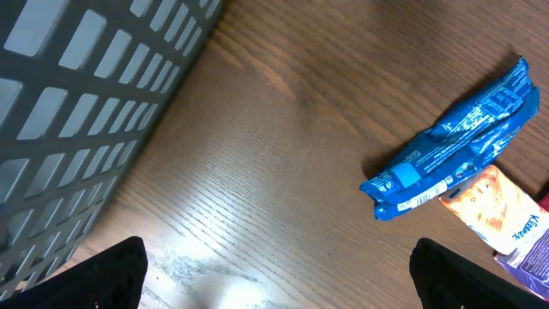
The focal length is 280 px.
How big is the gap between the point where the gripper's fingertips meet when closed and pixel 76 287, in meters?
0.055

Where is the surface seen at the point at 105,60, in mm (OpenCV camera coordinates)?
(-87, -48, 140)

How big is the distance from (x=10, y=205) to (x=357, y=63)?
278 mm

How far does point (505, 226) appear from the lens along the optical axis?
25.2cm

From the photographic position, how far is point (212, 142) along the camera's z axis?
0.287 m

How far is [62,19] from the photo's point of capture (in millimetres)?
103

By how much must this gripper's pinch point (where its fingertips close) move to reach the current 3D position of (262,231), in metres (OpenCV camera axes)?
(-0.013, 0.046, 0.196)

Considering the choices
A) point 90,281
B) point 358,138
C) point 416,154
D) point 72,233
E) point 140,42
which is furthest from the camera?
point 358,138

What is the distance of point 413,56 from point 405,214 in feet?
0.521

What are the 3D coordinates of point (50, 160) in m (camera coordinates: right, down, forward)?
(-0.118, 0.003, 0.143)

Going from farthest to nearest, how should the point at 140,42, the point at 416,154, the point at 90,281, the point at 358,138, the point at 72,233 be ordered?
the point at 358,138, the point at 416,154, the point at 72,233, the point at 140,42, the point at 90,281

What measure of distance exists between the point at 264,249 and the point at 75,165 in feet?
0.624

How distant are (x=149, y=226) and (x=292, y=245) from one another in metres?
0.153

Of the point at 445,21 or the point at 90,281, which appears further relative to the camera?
the point at 445,21

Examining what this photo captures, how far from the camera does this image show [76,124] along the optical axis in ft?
0.483

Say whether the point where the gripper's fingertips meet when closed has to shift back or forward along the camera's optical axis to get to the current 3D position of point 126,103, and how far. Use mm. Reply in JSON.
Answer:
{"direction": "forward", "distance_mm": 92}

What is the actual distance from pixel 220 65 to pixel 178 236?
0.601 ft

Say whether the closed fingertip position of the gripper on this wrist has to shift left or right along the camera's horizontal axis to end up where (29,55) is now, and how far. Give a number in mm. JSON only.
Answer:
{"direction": "left", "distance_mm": 88}

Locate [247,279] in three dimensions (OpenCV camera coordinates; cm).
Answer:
(-3.1, 13.2, 29.5)

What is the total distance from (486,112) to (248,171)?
23.4cm

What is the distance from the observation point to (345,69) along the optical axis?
27.7cm

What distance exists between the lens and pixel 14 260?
166mm

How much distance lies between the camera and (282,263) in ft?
0.961

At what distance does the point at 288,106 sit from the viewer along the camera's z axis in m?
0.281

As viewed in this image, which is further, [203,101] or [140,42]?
[203,101]

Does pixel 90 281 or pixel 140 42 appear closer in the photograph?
pixel 90 281

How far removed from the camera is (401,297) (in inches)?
11.44
